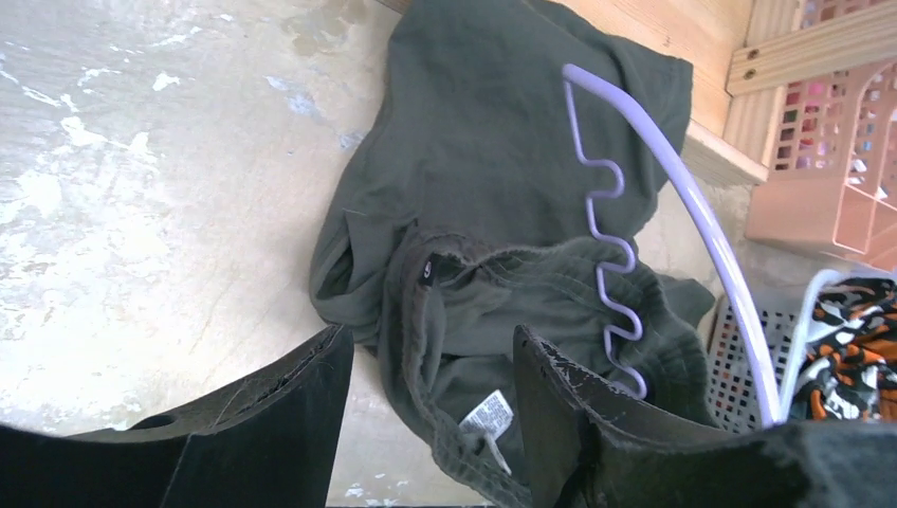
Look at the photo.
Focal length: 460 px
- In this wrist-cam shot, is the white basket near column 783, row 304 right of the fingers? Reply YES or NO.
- YES
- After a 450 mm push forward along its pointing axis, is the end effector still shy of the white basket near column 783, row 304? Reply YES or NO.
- NO
